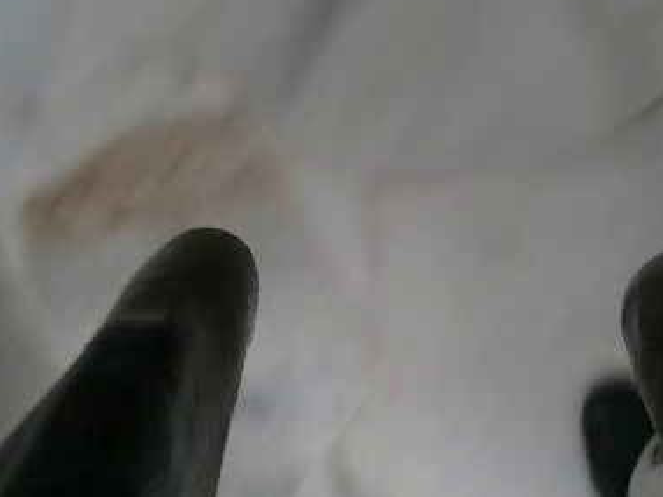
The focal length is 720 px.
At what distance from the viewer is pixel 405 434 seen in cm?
66.1

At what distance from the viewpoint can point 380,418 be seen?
66.8 centimetres

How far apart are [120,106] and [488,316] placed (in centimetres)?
47.5

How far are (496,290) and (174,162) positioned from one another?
1.231 ft

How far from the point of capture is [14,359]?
0.866 meters

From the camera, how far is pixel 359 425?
675 mm

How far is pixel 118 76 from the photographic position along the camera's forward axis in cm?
82.4

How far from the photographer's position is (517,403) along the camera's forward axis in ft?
2.064

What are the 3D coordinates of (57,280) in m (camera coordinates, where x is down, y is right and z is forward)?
(0.037, -0.313, 0.844)

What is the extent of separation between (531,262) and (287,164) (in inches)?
10.11

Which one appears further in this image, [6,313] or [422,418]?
[6,313]

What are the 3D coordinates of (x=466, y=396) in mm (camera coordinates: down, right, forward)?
(136, 124, 642)

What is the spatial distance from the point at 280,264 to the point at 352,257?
75 mm

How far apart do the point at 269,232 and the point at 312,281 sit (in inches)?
2.63

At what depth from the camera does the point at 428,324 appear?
2.135ft

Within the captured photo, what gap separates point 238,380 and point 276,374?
0.614m

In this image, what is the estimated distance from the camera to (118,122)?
82.0 cm

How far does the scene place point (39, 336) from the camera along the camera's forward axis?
2.799 ft

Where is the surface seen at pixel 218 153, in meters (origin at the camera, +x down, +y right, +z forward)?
(-0.099, -0.117, 0.759)
